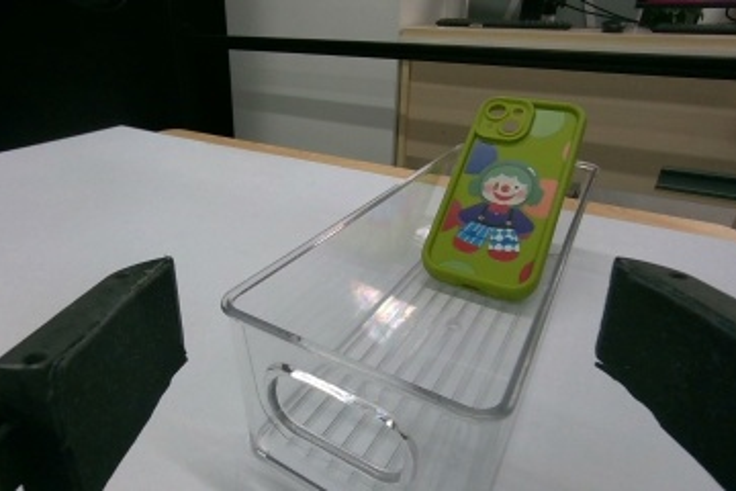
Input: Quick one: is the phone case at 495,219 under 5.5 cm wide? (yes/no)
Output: No.
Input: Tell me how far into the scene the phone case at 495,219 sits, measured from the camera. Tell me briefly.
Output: About 29.4 cm from the camera.
